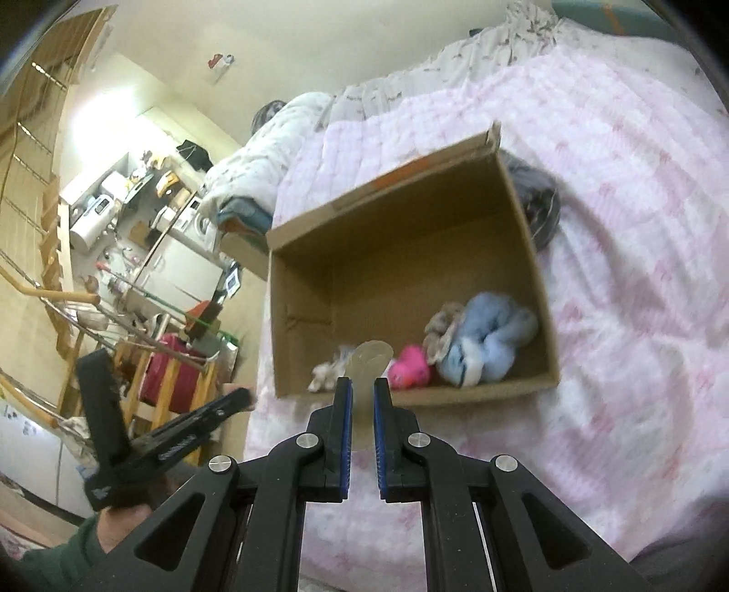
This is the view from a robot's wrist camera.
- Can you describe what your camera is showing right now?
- My gripper is pointed at an open cardboard box holding a few soft toys on a bed with a pink and white cover, with a cluttered room and wooden railings off to the left.
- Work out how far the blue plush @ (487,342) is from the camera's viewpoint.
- ~22.5 cm
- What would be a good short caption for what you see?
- Gripper facing a box of soft toys
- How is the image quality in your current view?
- Somewhat soft, with an overexposed bright patch at upper left
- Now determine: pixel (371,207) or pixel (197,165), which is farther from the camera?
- pixel (197,165)
